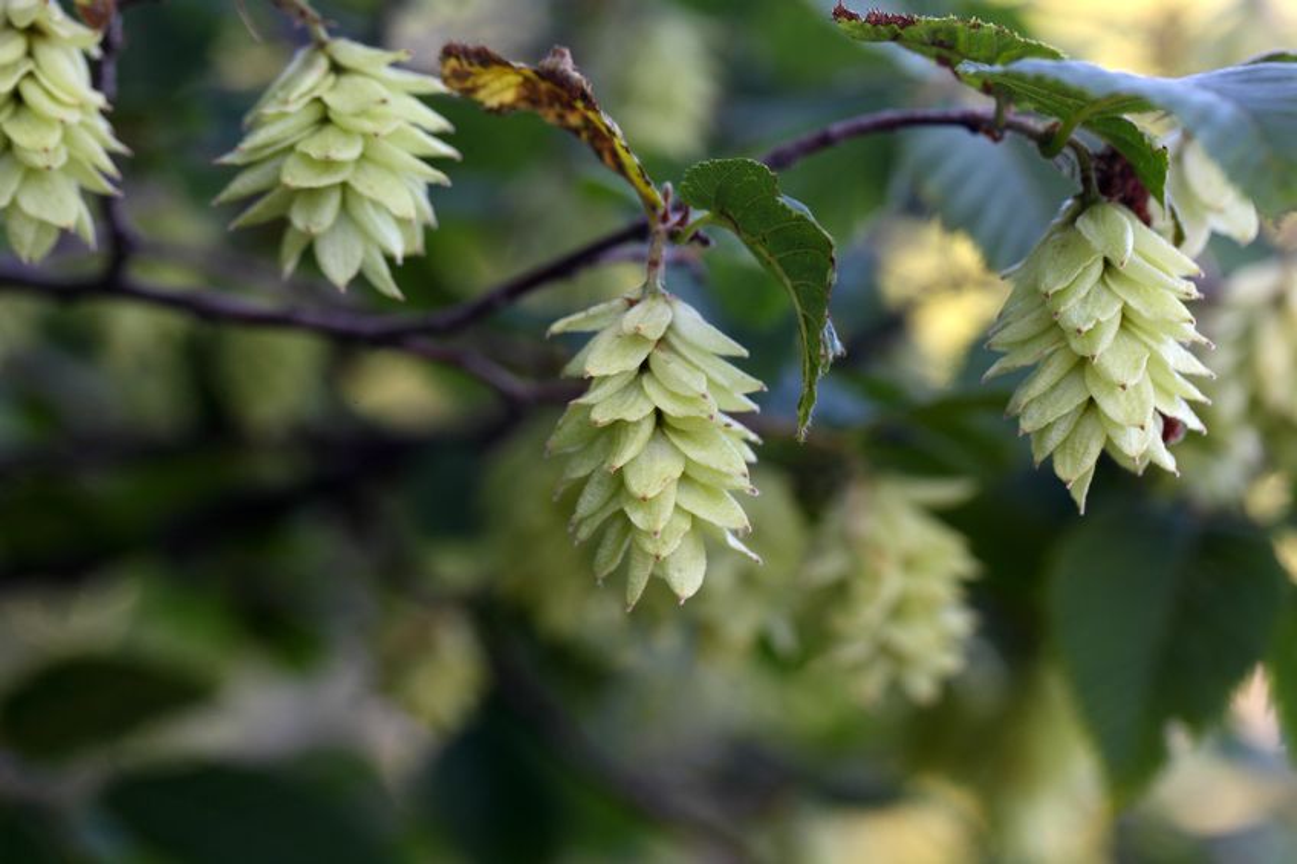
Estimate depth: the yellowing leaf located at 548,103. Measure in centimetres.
30.4 cm
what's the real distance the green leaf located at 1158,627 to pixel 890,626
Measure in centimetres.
6.1 cm
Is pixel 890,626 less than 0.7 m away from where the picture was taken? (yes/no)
yes
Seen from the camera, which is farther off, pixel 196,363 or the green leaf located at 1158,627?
pixel 196,363
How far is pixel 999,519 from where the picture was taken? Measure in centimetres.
46.6 cm
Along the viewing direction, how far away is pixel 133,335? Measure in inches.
21.6 in
